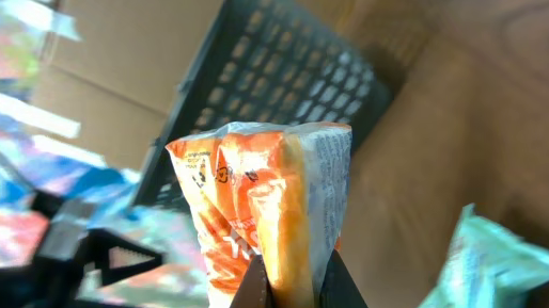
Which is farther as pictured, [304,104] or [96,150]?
[96,150]

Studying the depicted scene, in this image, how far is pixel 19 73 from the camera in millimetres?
925

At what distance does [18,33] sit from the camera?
2.895 feet

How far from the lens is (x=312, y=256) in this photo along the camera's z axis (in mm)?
73

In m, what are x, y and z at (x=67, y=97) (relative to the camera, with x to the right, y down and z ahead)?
(-0.557, -0.153, 0.954)

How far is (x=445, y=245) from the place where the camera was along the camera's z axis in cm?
32.5

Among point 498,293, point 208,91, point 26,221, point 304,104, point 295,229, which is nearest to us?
point 295,229

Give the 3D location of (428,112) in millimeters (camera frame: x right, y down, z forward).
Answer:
(194, -52, 427)

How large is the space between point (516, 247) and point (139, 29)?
2.951 ft

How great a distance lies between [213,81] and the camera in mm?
449

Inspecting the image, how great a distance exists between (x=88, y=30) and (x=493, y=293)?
0.980 m

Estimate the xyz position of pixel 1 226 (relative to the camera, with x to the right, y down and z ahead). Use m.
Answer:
(-0.866, 0.231, 1.127)

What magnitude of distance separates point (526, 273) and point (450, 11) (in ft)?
1.261

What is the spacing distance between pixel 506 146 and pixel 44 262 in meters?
0.425

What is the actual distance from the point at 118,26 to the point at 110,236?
66.4cm

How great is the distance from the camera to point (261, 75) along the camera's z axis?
0.461 m

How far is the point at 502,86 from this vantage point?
1.115 ft

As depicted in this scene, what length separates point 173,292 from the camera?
124.5cm

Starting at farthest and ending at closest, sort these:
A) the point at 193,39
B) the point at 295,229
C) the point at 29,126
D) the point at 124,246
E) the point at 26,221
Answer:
the point at 26,221 → the point at 29,126 → the point at 193,39 → the point at 124,246 → the point at 295,229

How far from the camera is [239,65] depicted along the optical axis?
0.448 meters

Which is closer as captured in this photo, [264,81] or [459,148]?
[459,148]

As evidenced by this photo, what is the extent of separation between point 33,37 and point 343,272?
1065mm

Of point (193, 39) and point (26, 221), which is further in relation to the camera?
point (26, 221)
